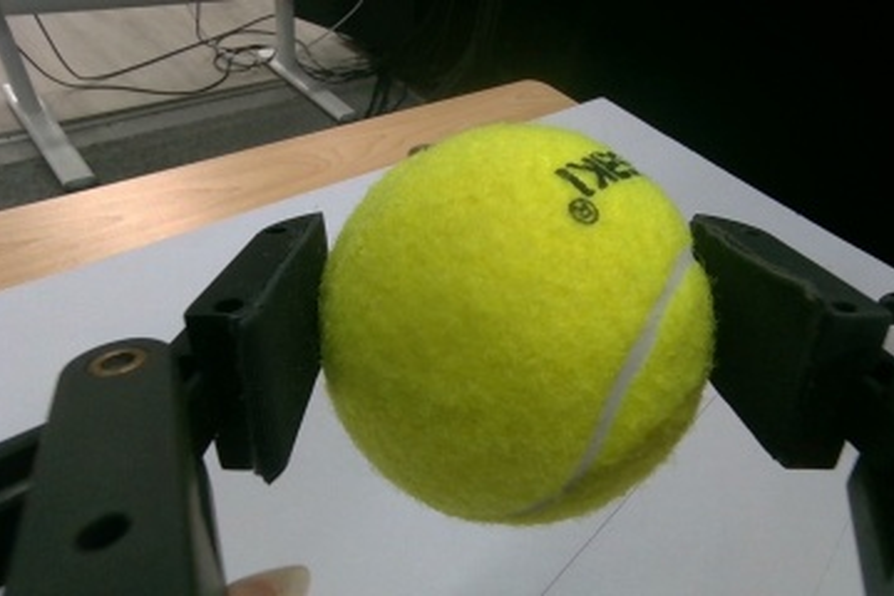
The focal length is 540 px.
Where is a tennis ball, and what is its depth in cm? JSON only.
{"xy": [517, 306], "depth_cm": 7.6}
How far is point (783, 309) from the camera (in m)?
0.08
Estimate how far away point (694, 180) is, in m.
0.54
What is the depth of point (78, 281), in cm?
30.7
